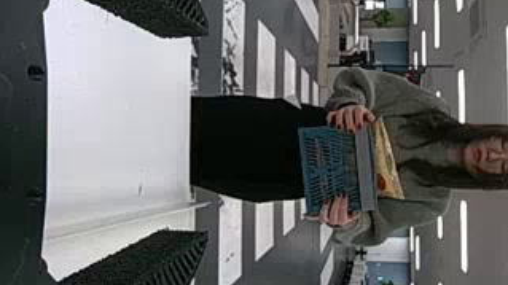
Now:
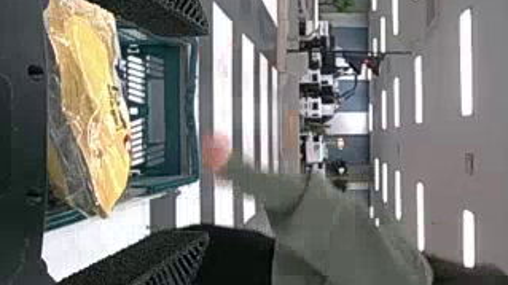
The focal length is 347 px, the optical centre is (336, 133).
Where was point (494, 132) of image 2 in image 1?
out of view
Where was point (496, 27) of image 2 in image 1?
out of view
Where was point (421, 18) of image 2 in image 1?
[464, 29]
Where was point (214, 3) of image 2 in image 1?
[259, 22]
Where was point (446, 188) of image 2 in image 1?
[493, 206]
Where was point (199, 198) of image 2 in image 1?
[242, 209]
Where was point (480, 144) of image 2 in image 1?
out of view
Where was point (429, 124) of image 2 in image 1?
hidden
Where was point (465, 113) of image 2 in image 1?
out of view
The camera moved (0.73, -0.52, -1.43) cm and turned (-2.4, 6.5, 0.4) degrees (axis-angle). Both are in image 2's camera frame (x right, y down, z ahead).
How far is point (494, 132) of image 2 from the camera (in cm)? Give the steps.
Same point in image 1: out of view, so can't triangulate
Estimated depth ~ 353.0 cm
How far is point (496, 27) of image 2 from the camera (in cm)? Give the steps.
Same point in image 1: out of view, so can't triangulate
Estimated depth ~ 347.0 cm
